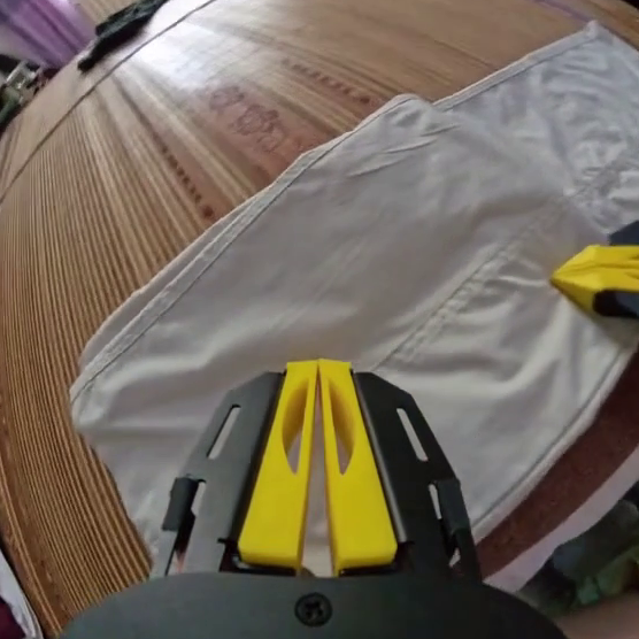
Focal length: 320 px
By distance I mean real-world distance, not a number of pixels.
* **distance the spot at pixel x=337, y=230 to the spot at pixel x=510, y=432:** 189 mm.
* **sensor-to-spot at pixel x=510, y=432 distance:** 183 mm.
* **the spot at pixel x=337, y=230 distance to camera:** 246 mm.
* **distance camera to the spot at pixel x=583, y=510:** 176 mm.
* **depth difference (the spot at pixel x=43, y=424 farther than the spot at pixel x=385, y=144):** 79 mm.
* **viewer distance to the spot at pixel x=552, y=540:** 176 mm.
* **camera range to the spot at pixel x=71, y=174:** 506 mm.
* **3D distance between the spot at pixel x=583, y=510 and the spot at pixel x=552, y=540:** 35 mm.
